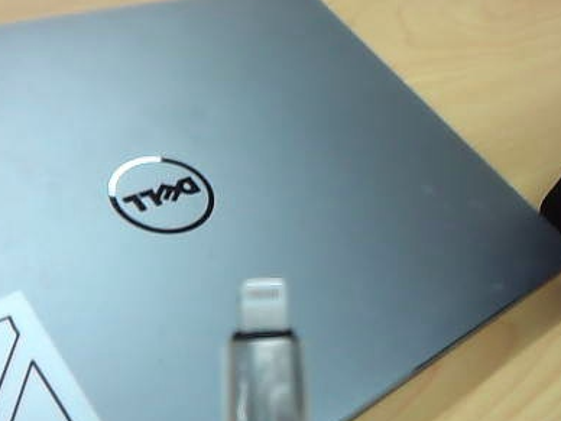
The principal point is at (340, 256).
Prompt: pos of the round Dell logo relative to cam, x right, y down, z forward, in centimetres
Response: (-7.0, -2.4, 26.0)

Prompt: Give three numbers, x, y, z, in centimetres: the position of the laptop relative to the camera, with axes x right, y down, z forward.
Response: (-9.8, -3.1, 25.4)

